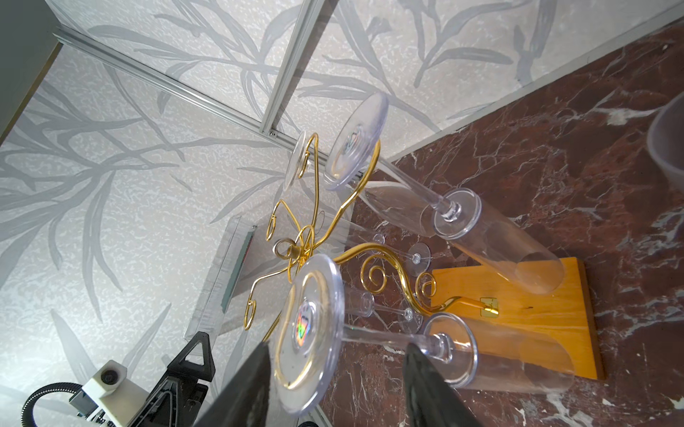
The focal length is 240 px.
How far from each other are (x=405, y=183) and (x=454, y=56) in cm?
39.9

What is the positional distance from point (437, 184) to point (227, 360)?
765 mm

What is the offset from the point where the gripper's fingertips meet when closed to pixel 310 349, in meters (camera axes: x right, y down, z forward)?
(-0.010, 0.010, 0.021)

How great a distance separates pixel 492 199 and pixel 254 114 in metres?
0.71

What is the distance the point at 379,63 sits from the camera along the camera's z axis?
502 mm

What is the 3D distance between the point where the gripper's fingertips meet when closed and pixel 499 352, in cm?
14.4

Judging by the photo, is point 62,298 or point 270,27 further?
point 62,298

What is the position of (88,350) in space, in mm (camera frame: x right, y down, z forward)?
(-622, 323, 610)

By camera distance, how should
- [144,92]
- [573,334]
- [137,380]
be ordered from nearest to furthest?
[573,334] → [137,380] → [144,92]

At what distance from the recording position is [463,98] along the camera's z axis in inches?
20.52

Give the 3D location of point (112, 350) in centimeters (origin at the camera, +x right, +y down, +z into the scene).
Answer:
(-57.9, 33.2, 62.9)

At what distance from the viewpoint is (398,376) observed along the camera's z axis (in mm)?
483

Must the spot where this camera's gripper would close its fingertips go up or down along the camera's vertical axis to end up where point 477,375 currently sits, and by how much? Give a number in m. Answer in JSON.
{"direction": "down", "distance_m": 0.045}

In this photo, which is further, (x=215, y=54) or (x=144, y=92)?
(x=144, y=92)

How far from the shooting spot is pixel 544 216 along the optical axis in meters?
0.34

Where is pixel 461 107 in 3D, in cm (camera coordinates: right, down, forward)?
(29.1, -22.9, 54.6)

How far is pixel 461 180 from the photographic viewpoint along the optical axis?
49.5 cm

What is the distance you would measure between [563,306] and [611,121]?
0.766 ft

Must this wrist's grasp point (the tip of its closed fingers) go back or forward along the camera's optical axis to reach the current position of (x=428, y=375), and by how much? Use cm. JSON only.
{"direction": "back", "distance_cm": 2.1}

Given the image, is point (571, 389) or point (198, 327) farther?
point (198, 327)

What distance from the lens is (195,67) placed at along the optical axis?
65.6 cm

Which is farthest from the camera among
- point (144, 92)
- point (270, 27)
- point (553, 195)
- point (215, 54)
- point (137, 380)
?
point (144, 92)

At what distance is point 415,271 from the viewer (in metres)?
0.53

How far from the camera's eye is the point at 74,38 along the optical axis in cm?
64.1

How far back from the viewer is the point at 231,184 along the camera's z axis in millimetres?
795

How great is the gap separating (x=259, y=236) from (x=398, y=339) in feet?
2.37

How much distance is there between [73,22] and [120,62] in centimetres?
10.6
